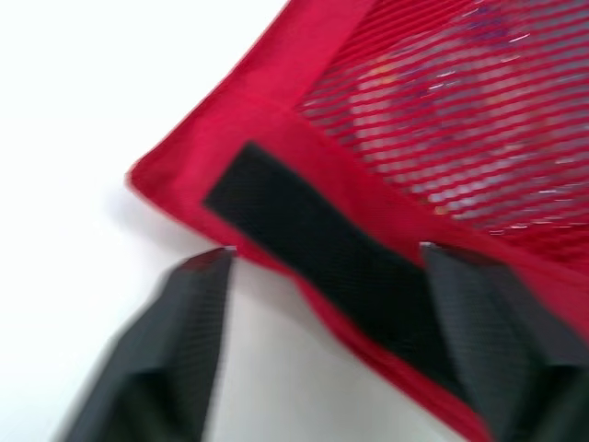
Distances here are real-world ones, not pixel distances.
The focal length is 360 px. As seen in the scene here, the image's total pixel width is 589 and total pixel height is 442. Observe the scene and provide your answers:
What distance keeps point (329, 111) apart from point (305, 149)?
0.063 ft

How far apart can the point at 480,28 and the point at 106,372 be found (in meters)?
0.149

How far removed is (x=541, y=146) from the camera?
11.7cm

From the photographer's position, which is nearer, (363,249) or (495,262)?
(495,262)

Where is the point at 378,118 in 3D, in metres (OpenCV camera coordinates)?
(0.029, -0.037, 0.126)

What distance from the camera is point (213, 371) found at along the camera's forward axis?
0.077 m

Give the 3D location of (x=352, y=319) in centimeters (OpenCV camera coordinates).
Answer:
(1.7, 2.8, 10.6)

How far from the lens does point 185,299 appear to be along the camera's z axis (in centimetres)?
6.9

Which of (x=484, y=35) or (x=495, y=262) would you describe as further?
(x=484, y=35)

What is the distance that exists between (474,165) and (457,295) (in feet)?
0.187

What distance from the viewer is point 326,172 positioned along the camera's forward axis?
0.390 feet

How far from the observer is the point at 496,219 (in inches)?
4.50

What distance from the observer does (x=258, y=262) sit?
4.65 inches

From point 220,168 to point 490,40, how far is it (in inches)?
4.07

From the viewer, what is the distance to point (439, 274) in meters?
0.090

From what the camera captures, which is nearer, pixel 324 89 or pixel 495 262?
pixel 495 262

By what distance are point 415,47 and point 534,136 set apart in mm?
50

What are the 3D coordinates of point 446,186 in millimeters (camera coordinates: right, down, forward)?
(50, -12, 119)

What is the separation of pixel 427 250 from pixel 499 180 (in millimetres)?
45

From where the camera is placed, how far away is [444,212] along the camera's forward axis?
116 millimetres

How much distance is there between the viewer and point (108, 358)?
0.207ft
